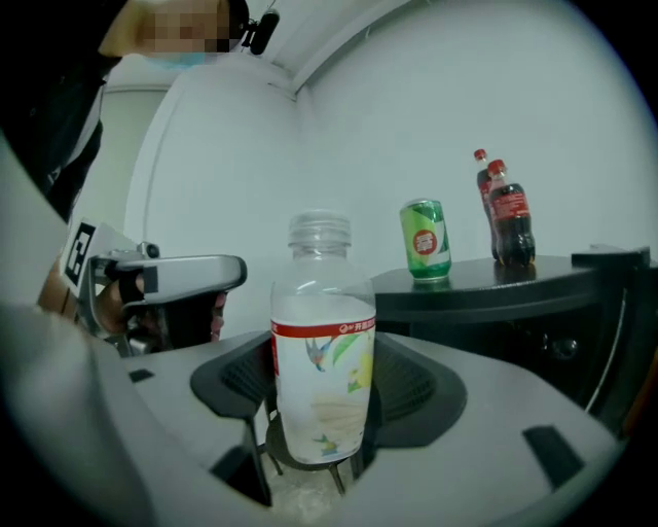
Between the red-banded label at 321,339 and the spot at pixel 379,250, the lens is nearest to the red-banded label at 321,339.
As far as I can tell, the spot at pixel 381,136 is 0.666 meters from the camera.
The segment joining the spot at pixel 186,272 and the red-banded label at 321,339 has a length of 0.103 meters.
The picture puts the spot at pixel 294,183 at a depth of 0.955 meters.
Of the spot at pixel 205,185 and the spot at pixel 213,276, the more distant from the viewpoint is the spot at pixel 205,185.
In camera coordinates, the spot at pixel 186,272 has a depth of 0.086 meters.
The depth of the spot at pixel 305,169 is 1.037 meters.
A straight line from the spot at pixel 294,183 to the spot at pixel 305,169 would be 0.187 meters long.
